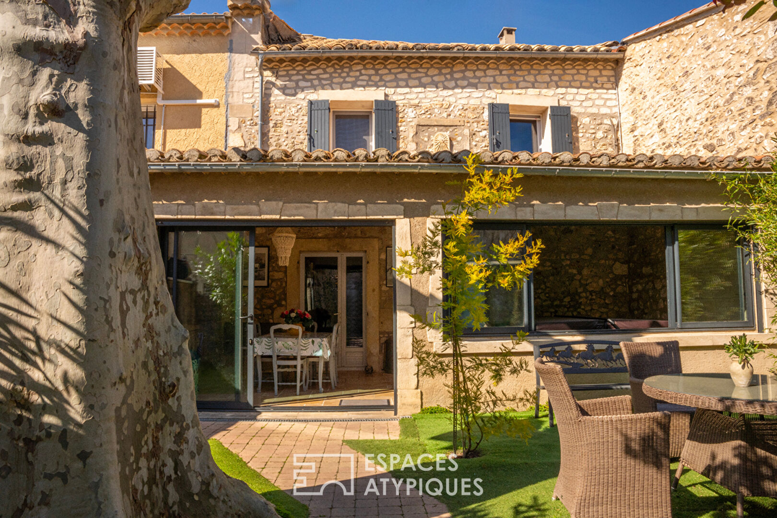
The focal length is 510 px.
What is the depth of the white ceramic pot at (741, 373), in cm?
302.7
